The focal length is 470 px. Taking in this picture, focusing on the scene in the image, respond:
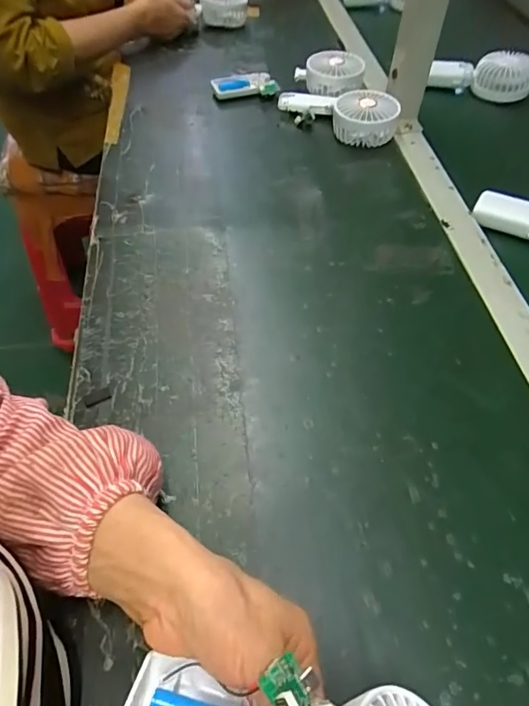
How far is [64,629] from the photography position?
0.964ft

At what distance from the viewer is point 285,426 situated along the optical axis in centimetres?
38.2

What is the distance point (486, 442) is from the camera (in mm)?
370

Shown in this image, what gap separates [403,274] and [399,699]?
0.366 m

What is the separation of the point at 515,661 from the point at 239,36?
958 mm

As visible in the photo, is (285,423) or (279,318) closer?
(285,423)

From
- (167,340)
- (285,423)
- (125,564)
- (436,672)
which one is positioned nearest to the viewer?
(125,564)

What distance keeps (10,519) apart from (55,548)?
3.2cm

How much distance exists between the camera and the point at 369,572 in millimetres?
315

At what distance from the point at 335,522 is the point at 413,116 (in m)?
0.571

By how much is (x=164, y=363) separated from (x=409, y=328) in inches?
9.17

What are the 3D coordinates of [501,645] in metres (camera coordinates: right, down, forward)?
(0.148, 0.183, 0.292)

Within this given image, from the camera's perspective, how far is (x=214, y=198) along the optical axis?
1.873ft

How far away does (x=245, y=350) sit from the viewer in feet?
1.410

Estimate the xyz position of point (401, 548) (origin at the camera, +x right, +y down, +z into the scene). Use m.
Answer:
(0.095, 0.135, 0.323)

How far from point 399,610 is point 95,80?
941mm

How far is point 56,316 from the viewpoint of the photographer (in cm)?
123.6

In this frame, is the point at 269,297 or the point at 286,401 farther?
the point at 269,297

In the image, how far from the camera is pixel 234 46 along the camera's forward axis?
2.763 ft

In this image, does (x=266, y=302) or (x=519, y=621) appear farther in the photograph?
(x=266, y=302)

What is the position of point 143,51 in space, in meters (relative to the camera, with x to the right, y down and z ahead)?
(-0.216, -0.538, 0.833)

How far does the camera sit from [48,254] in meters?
1.116

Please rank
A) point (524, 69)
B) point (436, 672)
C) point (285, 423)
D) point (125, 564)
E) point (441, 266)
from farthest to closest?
1. point (524, 69)
2. point (441, 266)
3. point (285, 423)
4. point (436, 672)
5. point (125, 564)
